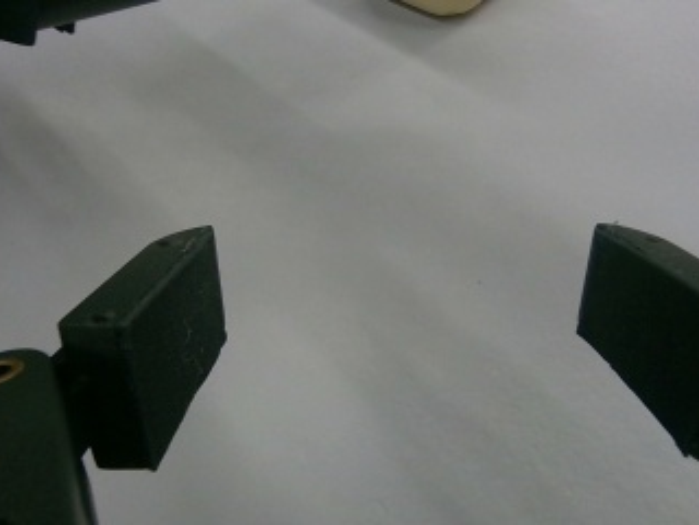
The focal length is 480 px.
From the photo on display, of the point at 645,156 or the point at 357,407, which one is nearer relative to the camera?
the point at 357,407

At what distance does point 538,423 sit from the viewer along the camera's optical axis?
15.4cm

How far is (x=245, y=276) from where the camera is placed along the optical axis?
0.197 meters

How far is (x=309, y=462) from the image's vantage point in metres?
0.157

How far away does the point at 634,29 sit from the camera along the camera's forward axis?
0.817ft

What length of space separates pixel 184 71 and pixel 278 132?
0.265 ft

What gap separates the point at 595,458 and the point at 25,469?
0.151 meters

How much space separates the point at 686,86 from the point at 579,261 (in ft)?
0.394

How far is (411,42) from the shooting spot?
0.860 ft

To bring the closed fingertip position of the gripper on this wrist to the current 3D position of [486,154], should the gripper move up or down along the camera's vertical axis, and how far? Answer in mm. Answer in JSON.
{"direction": "up", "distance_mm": 58}

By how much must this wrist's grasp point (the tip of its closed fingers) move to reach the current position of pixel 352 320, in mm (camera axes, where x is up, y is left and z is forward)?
(-14, 12, 70)

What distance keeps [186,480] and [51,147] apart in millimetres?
191

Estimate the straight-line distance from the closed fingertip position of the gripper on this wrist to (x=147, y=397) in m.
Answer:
0.059

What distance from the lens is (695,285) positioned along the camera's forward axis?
0.232 ft

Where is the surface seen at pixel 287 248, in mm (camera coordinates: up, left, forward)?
(6, 26, 202)

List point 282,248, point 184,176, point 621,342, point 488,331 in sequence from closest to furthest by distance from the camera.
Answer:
1. point 621,342
2. point 488,331
3. point 282,248
4. point 184,176

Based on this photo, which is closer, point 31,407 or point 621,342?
point 31,407

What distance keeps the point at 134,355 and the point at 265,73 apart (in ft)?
0.738

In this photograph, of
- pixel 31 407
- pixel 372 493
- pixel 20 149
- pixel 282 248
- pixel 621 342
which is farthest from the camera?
pixel 20 149

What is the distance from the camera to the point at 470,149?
21.9 centimetres

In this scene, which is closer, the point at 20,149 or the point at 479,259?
the point at 479,259

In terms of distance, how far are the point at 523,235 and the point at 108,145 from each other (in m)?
0.209

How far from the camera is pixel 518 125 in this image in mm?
223

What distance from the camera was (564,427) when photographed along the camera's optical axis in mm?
152

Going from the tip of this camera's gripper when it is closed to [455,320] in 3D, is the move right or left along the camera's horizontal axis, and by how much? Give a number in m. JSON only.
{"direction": "right", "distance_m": 0.027}

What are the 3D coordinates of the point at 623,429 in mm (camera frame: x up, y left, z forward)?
(-54, -89, 149)

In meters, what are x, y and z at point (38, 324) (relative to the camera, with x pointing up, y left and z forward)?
(-0.025, 0.127, 0.197)
